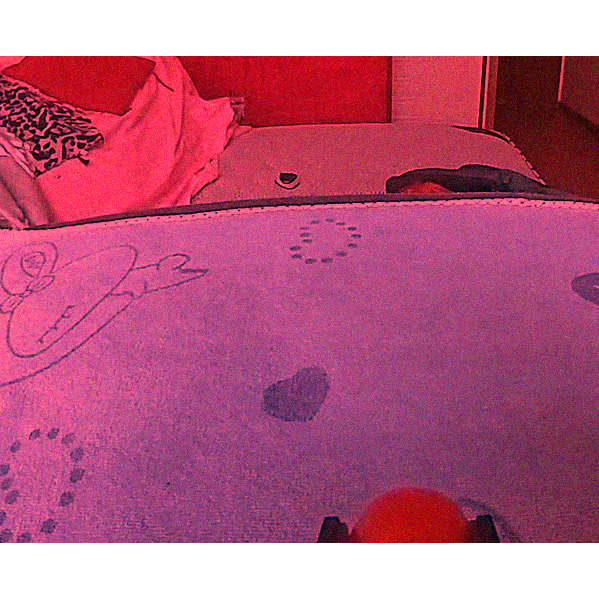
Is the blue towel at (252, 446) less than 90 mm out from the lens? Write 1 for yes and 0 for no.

0

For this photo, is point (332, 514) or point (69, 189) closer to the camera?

Point (332, 514).

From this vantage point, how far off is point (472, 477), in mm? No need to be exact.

206 mm.

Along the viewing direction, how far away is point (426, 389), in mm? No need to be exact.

252 mm.

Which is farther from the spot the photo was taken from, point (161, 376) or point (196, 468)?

Point (161, 376).

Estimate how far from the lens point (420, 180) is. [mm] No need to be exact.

942 mm.

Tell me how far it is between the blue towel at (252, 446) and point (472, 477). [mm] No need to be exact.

93 mm.

